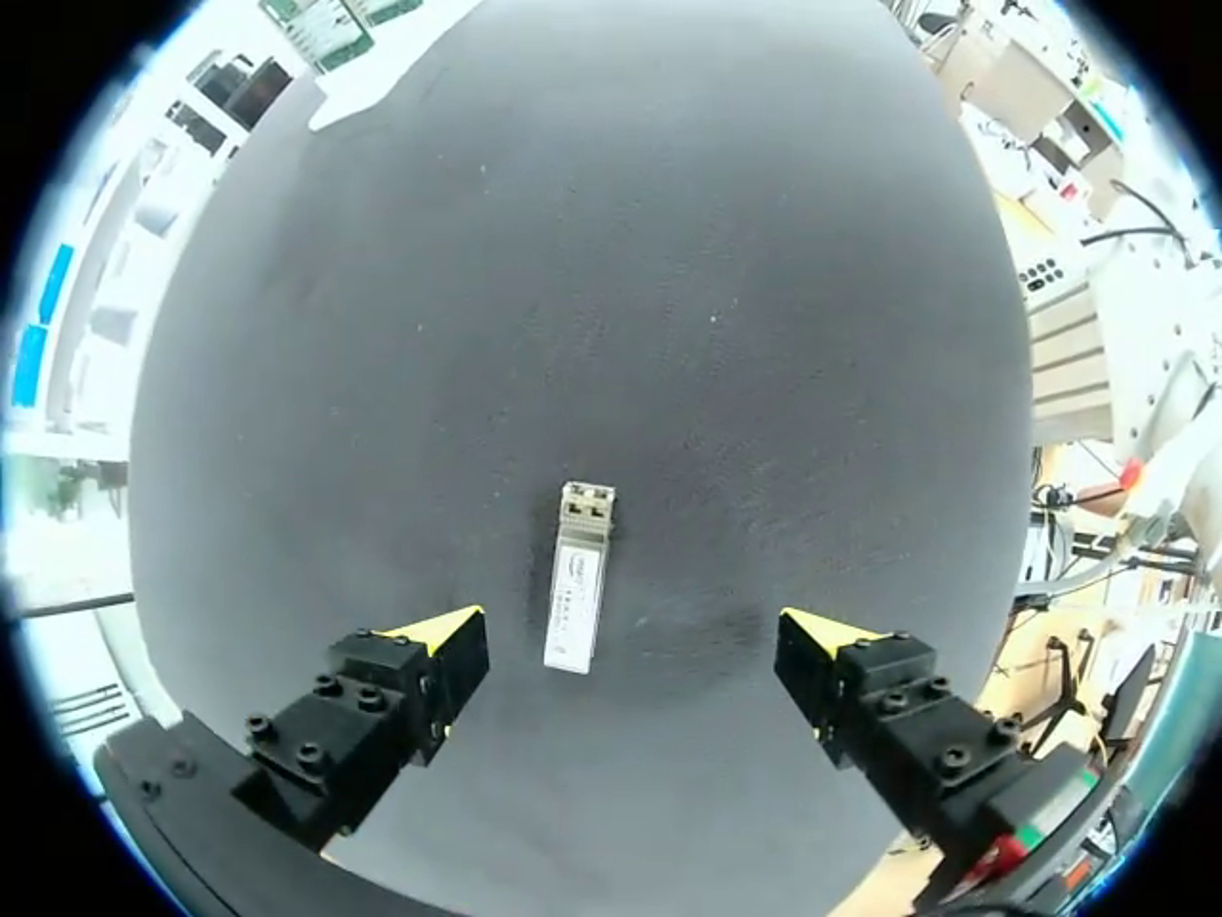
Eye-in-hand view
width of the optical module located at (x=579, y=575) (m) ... 0.014
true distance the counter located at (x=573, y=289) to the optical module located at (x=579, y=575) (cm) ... 8.9
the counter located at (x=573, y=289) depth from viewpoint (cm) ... 12.2
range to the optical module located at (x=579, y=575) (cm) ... 10.7
